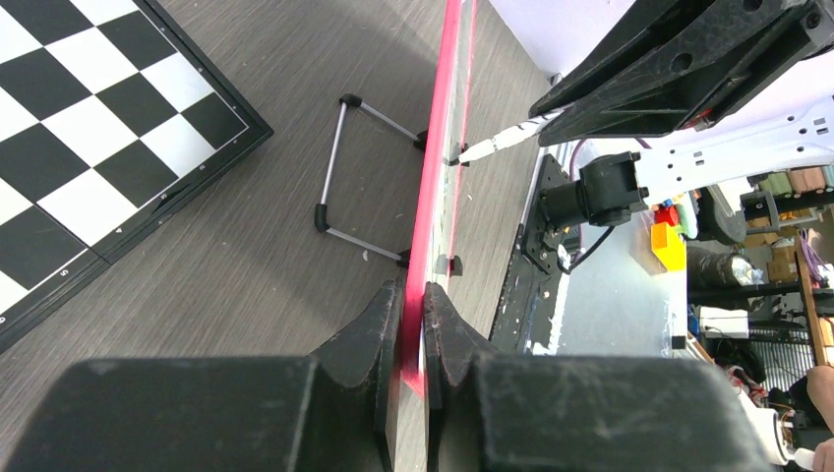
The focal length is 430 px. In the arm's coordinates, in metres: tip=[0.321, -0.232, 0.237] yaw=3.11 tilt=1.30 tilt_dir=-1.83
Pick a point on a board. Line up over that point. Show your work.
Board: pixel (129, 123)
Going straight down, the gripper lands at: (221, 341)
Gap right in the image ~ -0.088 m
Gap up in the image ~ 0.136 m
Image right, in the arm's axes = (cos(yaw), sin(yaw)) = (cos(3.11), sin(3.11)) = (-1.000, 0.032)
Image up, in the arm's axes = (-sin(yaw), cos(yaw)) = (-0.032, -1.000)
Move = gap right * image right + gap up * image up = -0.088 * (-1.000, 0.032) + 0.136 * (-0.032, -1.000) = (0.084, -0.139) m
Goal = tip + move = (0.321, -0.232) + (0.084, -0.139) = (0.405, -0.371) m
Length of the move = sqrt(0.084**2 + (-0.139)**2) = 0.162 m
Lined up before moving (within 0.02 m)? 0.162 >= 0.02, so no
